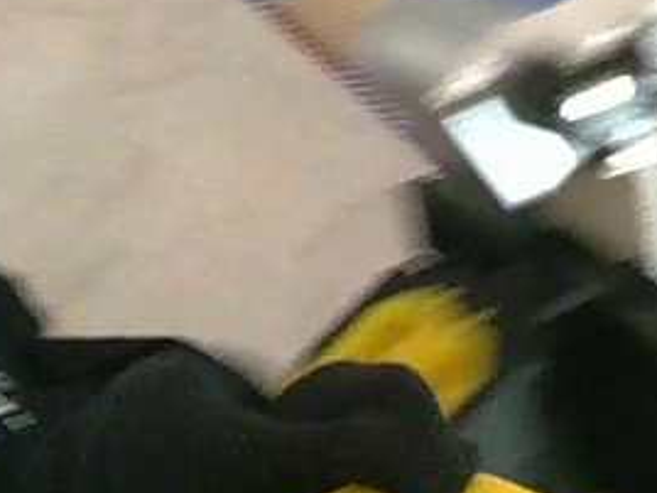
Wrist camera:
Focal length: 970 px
Less than 30 cm from the camera: is that where point (226, 209) is? (yes/no) -> no
Tell which is farther away: point (616, 271) or point (263, 312). -> The farther one is point (263, 312).
Would you say point (611, 33) lies more than 30 cm from where the camera is? (yes/no) -> no
From where this photo was taken, how far away is point (631, 163)? -> Close to 19.8 cm.
In three-dimensional space, how far apart are point (226, 209) and point (631, 163)? -> Looks like 44.6 cm.
Roughly how much farther back than point (650, 317) is point (398, 212)? -> Approximately 51.1 cm.
How far apart are point (263, 312) and point (616, 271) in real space, point to point? -> Estimated: 37.4 cm.
